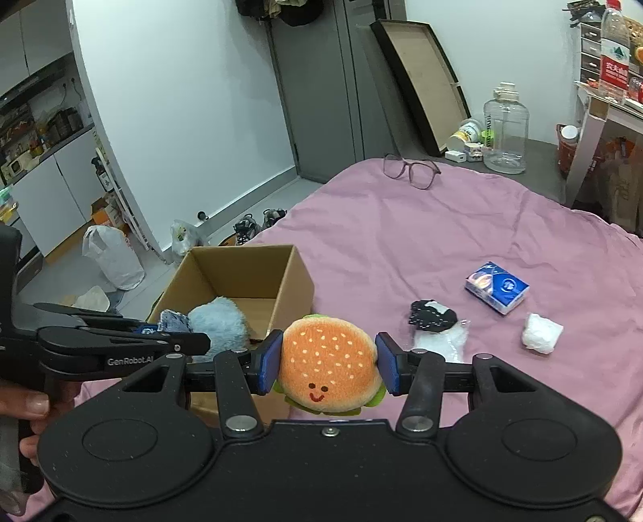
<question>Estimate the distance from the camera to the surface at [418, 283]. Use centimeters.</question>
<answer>Roughly 38.5 cm.</answer>
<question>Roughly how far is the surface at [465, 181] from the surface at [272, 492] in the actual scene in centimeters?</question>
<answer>Roughly 60.5 cm.</answer>
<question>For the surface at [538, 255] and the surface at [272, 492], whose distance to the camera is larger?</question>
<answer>The surface at [538, 255].</answer>
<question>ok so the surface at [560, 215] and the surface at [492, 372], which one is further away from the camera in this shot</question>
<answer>The surface at [560, 215].</answer>
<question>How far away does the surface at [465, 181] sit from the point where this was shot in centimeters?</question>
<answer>Roughly 53.6 cm.</answer>
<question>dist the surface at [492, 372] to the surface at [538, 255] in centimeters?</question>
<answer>Roughly 40.1 cm.</answer>
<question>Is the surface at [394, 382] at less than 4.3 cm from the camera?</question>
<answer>No.</answer>
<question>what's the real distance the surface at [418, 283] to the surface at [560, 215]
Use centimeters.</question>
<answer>Roughly 31.5 cm.</answer>
